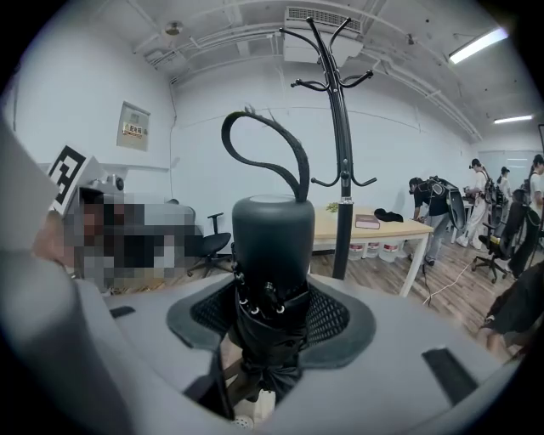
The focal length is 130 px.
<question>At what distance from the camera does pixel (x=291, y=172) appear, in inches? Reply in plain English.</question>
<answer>Pixel (x=291, y=172) appears at a camera distance of 62.4 inches.</answer>
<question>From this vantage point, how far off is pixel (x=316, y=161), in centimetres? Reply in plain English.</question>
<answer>The range from the camera to pixel (x=316, y=161) is 153.6 centimetres.</answer>
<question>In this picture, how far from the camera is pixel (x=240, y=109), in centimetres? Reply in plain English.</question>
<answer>The camera is separated from pixel (x=240, y=109) by 142.9 centimetres.</answer>
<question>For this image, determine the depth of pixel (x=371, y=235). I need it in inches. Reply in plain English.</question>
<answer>From the lens, pixel (x=371, y=235) is about 25.6 inches away.</answer>
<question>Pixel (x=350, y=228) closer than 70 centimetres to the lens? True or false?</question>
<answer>true</answer>
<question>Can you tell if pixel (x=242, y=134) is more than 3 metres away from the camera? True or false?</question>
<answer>false</answer>
